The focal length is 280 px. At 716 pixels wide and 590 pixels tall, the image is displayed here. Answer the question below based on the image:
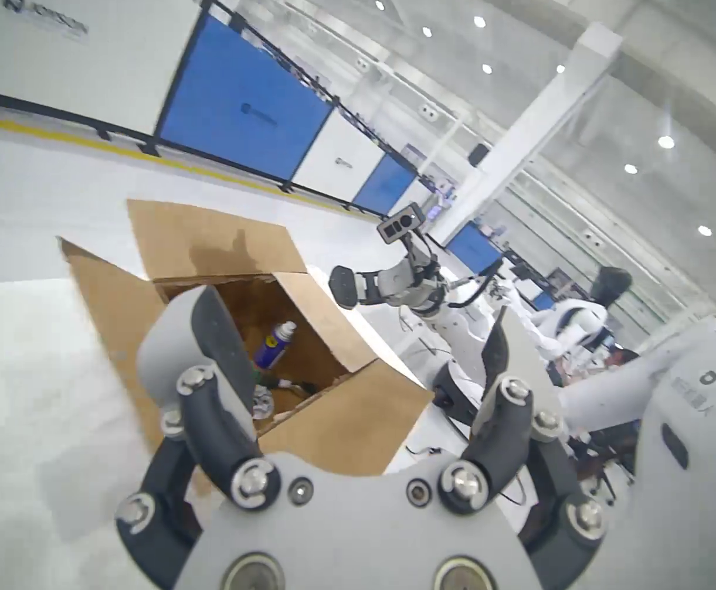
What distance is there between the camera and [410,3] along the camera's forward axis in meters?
4.86

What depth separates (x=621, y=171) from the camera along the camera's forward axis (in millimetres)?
4877

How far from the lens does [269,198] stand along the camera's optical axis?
9.575 feet

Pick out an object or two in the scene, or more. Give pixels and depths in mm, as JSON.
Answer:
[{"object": "spray can", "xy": [275, 340], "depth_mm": 500}]

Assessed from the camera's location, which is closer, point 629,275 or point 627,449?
point 629,275

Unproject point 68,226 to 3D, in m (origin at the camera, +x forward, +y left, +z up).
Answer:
(1.255, 1.379, 0.326)

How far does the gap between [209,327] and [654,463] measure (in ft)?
1.49

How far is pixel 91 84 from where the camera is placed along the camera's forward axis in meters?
1.59

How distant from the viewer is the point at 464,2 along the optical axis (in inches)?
167.19

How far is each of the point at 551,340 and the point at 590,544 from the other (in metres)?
1.88

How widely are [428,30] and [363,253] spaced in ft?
16.39

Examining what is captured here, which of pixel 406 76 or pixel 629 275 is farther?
pixel 406 76

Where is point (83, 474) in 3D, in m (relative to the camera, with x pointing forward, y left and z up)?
(0.298, 0.316, -0.207)

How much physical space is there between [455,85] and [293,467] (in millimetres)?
7093

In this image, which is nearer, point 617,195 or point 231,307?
point 231,307

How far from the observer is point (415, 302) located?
0.39 m

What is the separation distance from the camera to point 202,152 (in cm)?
237.5

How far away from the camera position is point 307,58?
5115 millimetres
